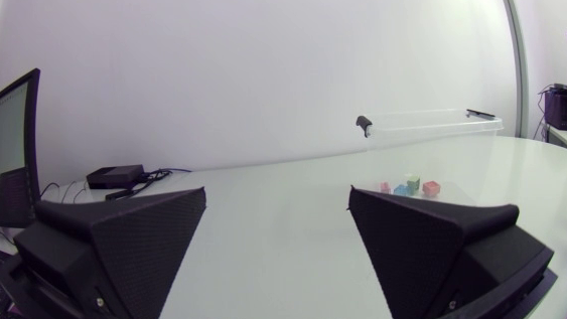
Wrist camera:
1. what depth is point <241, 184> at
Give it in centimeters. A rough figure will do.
The camera sees point <241, 184> at a depth of 65cm.
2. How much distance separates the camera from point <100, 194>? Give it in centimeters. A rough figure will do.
Point <100, 194> sits 61cm from the camera.
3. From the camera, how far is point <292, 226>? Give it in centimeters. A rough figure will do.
Point <292, 226> appears at a camera distance of 42cm.
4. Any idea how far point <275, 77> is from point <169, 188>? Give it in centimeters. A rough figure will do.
The segment joining point <275, 77> and point <169, 188> has a length of 50cm.
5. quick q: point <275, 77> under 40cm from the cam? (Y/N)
N
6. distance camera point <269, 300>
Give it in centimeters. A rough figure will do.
The range from the camera to point <269, 300> is 26cm.
